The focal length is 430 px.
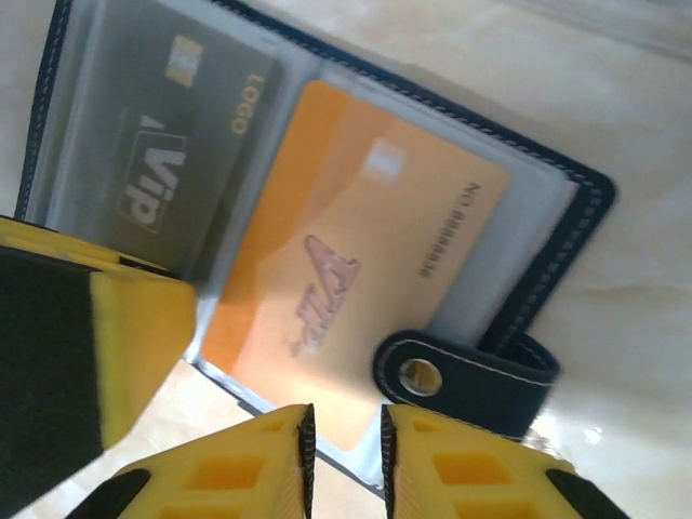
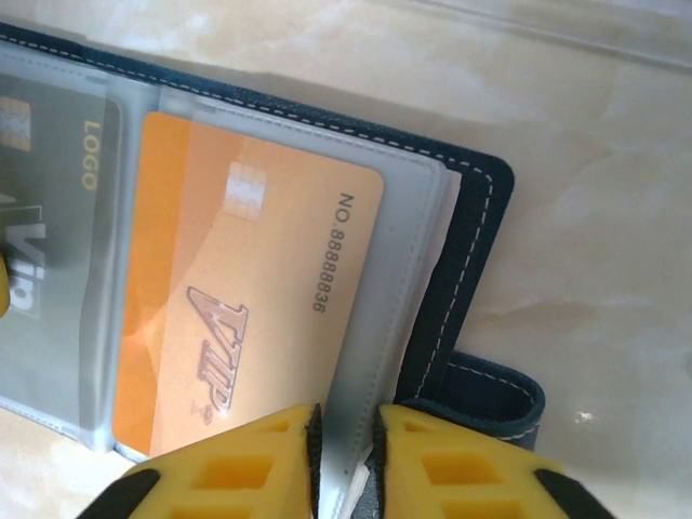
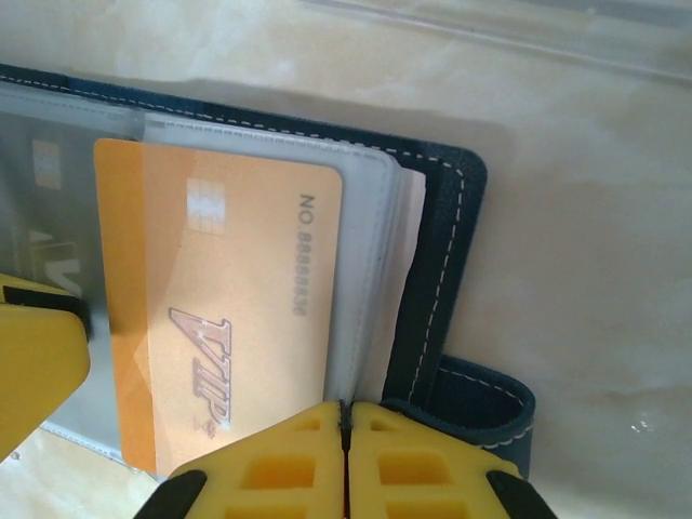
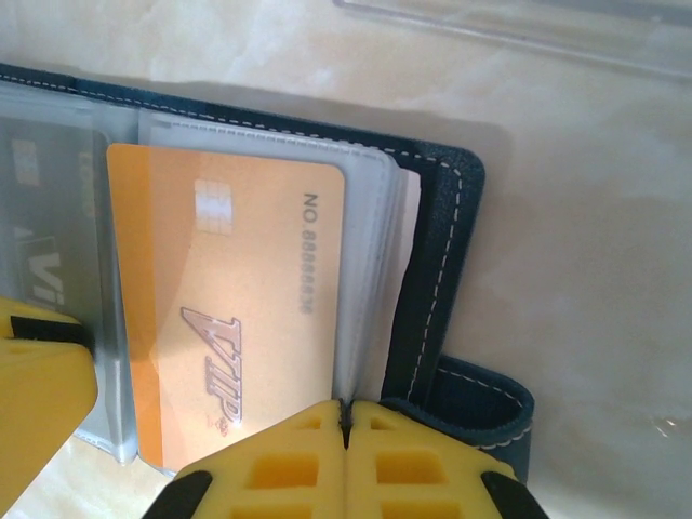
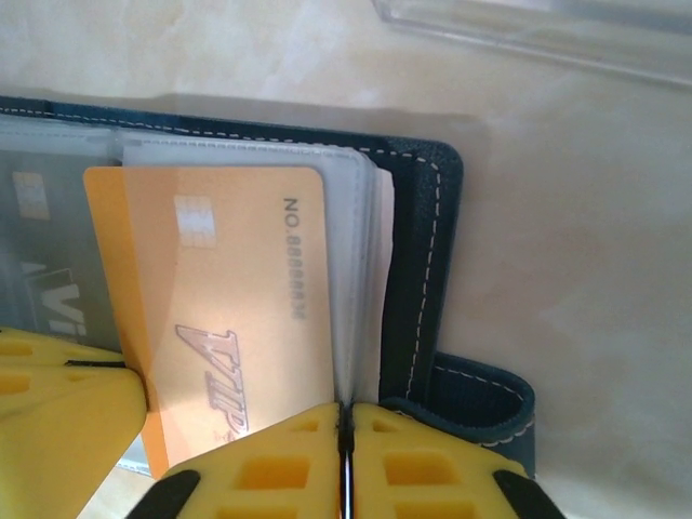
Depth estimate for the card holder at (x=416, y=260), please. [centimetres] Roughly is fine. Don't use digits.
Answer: eight centimetres
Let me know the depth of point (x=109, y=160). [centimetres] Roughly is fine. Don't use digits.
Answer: ten centimetres
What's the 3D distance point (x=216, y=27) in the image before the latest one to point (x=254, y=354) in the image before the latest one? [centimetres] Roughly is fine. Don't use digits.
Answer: seven centimetres
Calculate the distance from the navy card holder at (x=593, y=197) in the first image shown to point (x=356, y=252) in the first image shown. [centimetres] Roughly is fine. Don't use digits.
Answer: six centimetres
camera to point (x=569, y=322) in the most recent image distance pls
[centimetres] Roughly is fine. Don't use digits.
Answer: seven centimetres
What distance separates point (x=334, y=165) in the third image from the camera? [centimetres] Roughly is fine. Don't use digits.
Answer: eight centimetres
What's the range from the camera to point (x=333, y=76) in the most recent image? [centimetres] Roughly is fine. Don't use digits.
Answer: eight centimetres
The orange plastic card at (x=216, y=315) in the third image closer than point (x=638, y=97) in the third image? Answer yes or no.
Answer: no
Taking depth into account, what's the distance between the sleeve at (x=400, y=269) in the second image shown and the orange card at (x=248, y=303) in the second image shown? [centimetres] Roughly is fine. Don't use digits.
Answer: three centimetres
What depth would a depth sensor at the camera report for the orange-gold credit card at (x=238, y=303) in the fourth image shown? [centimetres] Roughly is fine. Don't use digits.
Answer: nine centimetres
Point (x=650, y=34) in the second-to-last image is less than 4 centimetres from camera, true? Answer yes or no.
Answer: no
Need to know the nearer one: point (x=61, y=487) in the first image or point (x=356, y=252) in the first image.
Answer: point (x=356, y=252) in the first image
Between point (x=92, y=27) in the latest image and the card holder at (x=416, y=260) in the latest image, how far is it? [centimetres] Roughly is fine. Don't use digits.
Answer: nine centimetres
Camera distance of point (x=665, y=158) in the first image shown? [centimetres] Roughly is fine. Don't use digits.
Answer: nine centimetres
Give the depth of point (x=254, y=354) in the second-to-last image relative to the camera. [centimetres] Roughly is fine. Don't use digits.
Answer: nine centimetres
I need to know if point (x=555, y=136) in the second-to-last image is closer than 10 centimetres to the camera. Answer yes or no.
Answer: yes
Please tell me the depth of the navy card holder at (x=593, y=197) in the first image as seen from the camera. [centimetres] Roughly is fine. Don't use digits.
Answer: ten centimetres
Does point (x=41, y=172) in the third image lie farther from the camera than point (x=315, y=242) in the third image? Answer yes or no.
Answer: yes
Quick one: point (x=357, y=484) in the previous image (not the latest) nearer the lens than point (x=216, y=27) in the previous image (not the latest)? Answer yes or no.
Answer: yes
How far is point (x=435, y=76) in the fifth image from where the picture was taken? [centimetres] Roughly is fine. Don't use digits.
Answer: seven centimetres
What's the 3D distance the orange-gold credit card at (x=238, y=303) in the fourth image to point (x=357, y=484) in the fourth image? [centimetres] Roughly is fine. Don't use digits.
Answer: five centimetres
